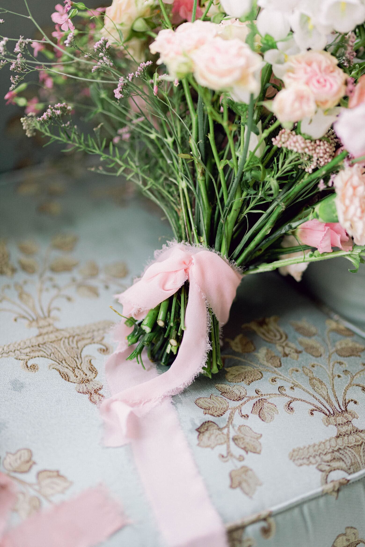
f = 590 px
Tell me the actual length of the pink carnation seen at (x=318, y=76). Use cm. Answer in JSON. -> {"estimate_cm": 4.8}
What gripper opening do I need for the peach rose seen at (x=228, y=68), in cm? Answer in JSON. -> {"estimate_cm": 5.1}
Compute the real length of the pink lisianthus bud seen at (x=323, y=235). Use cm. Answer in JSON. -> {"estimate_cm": 4.9}
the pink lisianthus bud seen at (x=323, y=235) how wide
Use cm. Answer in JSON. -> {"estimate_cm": 2.7}
